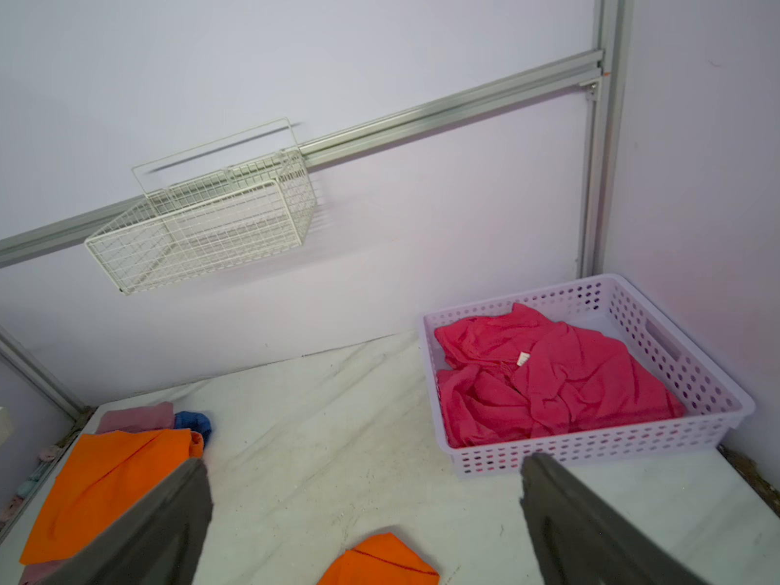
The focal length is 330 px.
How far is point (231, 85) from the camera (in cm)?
46.5
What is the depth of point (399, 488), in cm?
46.4
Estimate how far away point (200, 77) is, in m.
0.46
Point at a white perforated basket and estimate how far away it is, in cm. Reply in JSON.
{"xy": [600, 303], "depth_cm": 56.7}
